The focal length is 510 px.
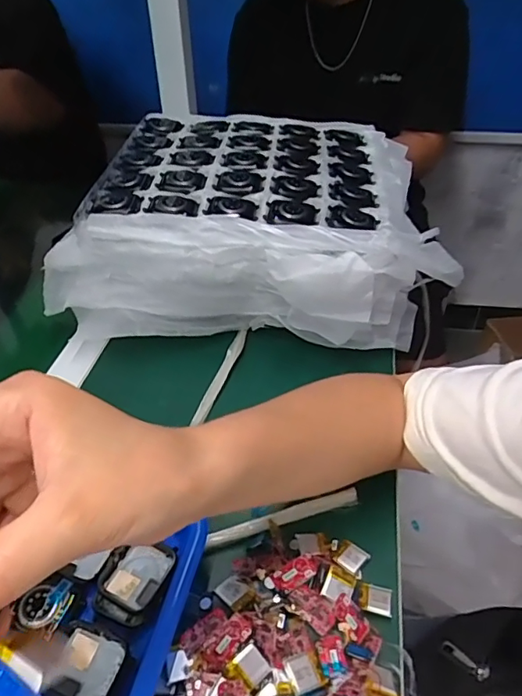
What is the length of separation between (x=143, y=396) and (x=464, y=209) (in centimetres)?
97.7

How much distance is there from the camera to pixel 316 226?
426 mm

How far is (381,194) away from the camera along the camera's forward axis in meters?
0.473

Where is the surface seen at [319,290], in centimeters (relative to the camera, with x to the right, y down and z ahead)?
(4.9, -4.9, 42.9)

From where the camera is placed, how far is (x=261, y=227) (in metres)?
0.426

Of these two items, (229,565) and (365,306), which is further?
(365,306)

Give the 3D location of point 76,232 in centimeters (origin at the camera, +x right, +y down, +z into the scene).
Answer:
(-16.3, -10.2, 44.7)

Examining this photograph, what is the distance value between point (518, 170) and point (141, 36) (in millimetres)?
761

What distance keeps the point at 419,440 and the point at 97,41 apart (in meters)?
0.961

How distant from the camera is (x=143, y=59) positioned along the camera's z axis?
2.914 feet

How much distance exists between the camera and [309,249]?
422 mm

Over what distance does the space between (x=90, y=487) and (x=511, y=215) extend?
1.235m

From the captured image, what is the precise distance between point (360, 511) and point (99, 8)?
2.968 ft

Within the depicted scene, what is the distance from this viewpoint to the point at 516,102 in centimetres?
84.4

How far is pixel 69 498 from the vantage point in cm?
17.0

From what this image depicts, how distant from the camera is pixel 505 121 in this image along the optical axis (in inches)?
35.41

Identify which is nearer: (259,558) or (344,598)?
(344,598)

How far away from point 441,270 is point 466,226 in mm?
872

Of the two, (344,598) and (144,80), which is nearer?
(344,598)

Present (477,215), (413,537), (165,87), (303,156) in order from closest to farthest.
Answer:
(303,156) → (165,87) → (413,537) → (477,215)

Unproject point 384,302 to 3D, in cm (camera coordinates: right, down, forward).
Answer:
(11.1, -4.1, 45.9)

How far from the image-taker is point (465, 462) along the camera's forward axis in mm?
308

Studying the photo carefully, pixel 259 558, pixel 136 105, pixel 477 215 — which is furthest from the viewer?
pixel 477 215
